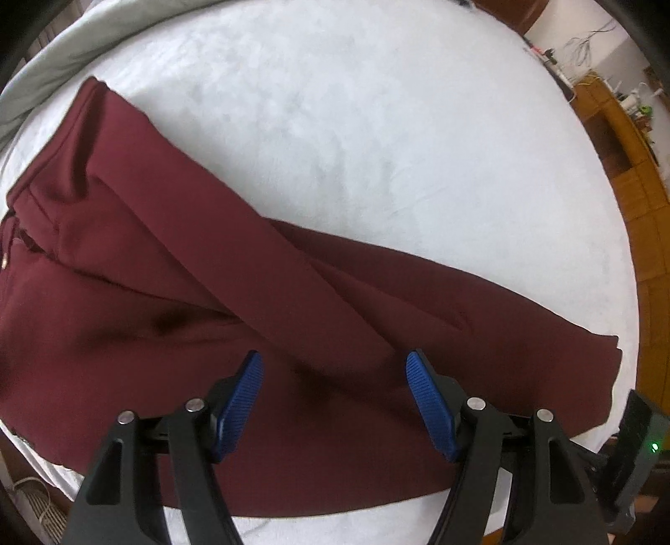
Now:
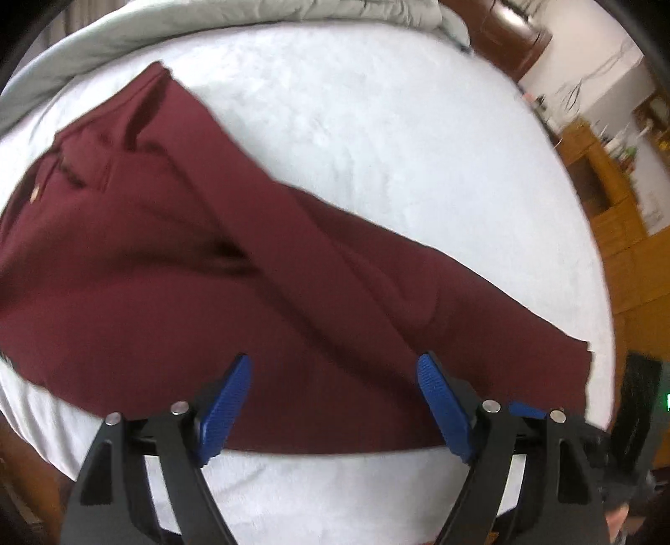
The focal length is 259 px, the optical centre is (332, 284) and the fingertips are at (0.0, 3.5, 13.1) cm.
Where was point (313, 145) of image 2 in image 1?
[290, 137]
